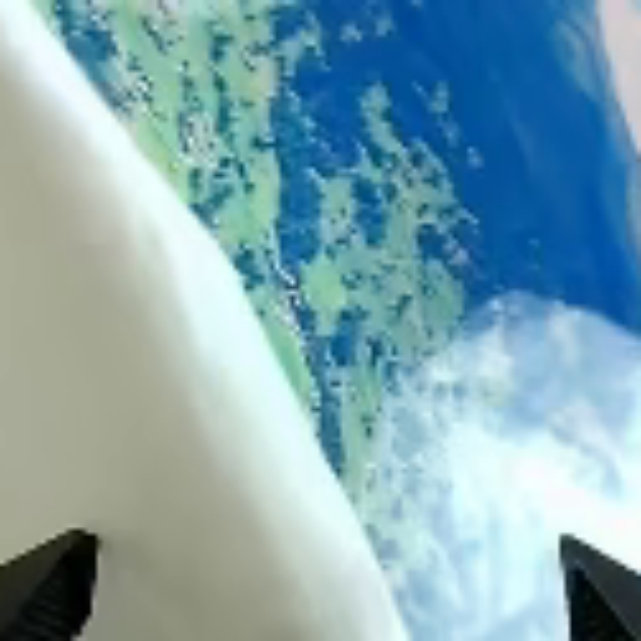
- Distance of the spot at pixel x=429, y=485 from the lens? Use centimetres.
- ~63 centimetres
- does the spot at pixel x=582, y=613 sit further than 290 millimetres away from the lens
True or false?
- false
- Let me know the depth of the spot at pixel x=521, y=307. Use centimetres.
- ~66 centimetres
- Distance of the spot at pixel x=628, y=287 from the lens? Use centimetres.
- ~69 centimetres
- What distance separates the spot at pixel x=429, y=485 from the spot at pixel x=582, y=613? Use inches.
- ~19 inches
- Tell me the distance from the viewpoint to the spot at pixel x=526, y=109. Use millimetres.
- ~673 millimetres
